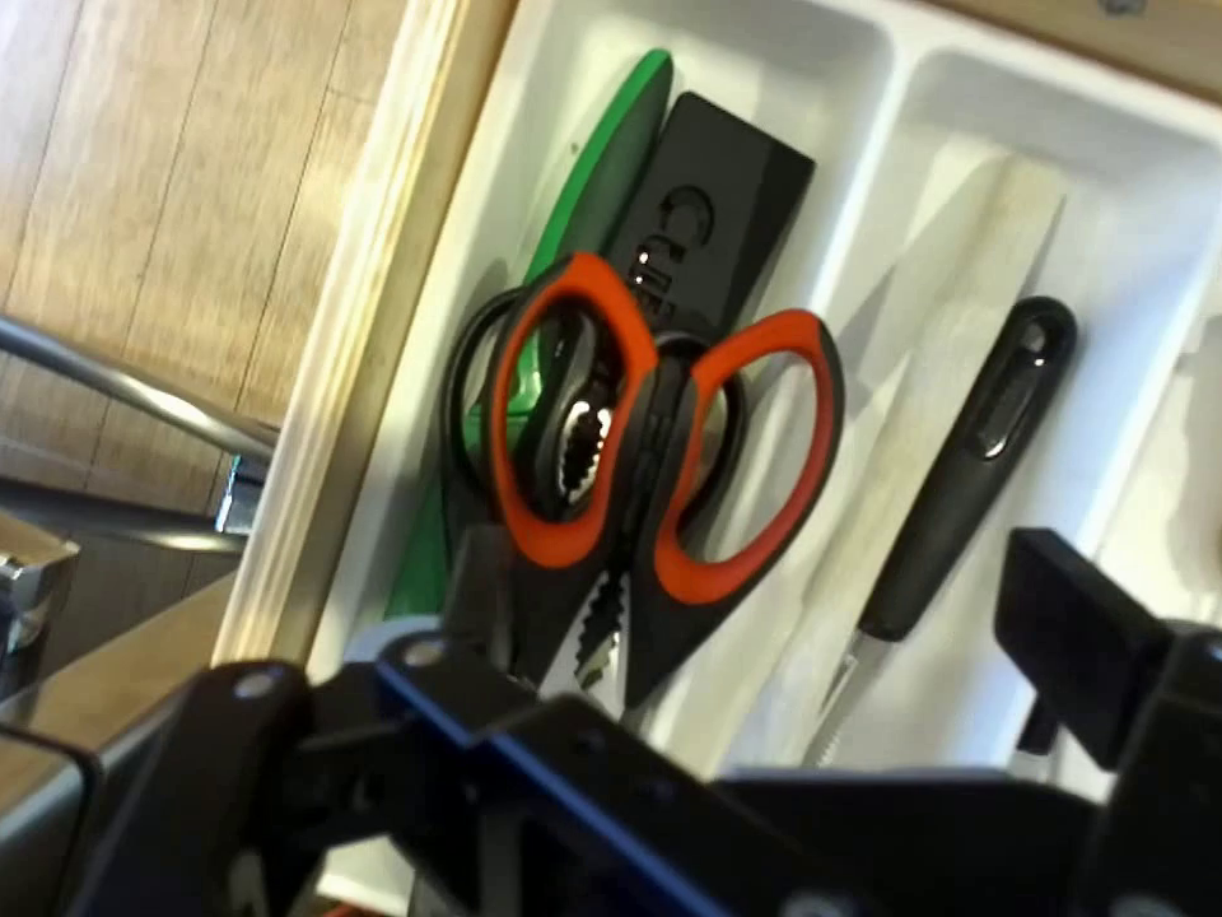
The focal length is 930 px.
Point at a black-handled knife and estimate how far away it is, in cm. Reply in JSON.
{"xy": [968, 471], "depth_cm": 26.2}
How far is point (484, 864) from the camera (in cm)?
9.9
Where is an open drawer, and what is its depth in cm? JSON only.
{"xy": [378, 320], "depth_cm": 21.6}
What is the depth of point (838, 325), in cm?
26.1
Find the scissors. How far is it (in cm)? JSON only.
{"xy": [569, 541], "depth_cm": 22.3}
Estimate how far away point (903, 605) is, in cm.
26.6
